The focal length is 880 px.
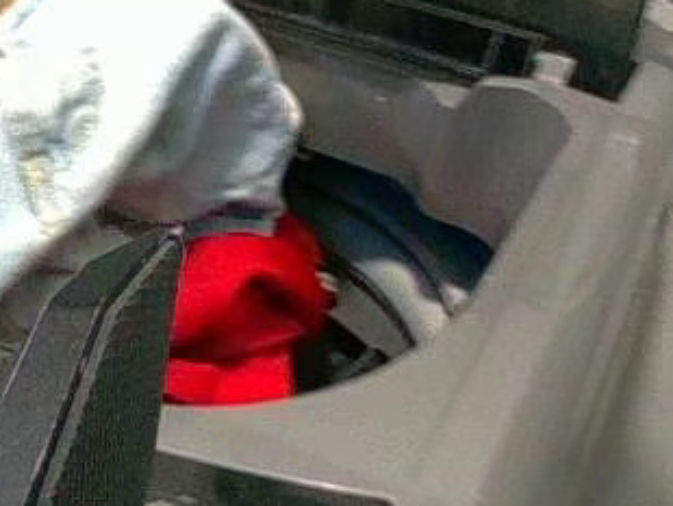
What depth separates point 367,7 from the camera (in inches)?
17.96

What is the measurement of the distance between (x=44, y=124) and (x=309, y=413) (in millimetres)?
183

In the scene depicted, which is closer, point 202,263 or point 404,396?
point 404,396

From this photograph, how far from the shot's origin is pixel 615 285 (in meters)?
0.31

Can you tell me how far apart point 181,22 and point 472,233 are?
0.19 metres

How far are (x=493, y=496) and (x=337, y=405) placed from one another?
47 mm

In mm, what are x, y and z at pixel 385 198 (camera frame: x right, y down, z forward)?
(30, -33, 531)

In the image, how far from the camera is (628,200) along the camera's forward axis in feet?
1.09

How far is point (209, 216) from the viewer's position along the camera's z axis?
45.0cm

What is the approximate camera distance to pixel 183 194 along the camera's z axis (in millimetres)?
425

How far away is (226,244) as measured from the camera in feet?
1.45

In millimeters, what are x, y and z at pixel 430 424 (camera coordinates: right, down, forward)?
(25, 45, 239)

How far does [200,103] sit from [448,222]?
14.2 centimetres

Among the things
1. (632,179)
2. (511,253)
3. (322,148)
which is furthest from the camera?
(322,148)

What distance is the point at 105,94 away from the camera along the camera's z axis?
0.36 m

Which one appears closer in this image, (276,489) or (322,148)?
(276,489)

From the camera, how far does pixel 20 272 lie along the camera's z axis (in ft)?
1.13

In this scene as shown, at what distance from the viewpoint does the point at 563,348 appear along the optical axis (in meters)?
0.27

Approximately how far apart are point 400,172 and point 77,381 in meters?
0.40

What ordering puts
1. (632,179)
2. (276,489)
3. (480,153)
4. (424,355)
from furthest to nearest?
(480,153), (632,179), (424,355), (276,489)

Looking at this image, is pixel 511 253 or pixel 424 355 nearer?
pixel 424 355

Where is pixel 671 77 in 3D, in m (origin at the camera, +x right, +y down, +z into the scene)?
(0.164, -0.085, 0.419)

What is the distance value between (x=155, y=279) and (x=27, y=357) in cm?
2.0
